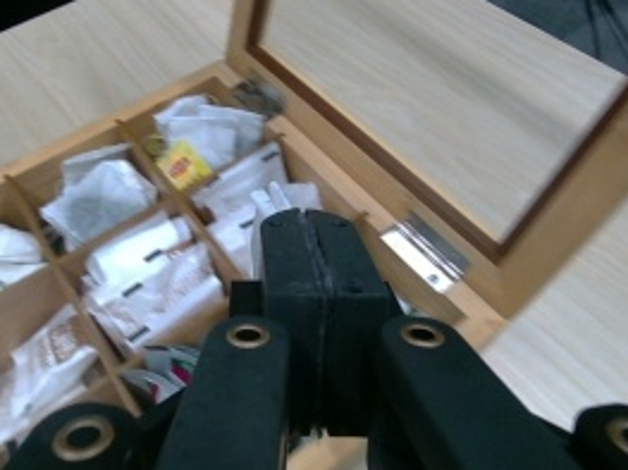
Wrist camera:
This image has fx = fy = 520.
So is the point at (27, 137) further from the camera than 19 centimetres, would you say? yes
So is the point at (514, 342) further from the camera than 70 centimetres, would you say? no
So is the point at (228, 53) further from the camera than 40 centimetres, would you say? no
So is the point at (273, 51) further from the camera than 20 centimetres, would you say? yes
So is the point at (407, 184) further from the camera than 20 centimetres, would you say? yes
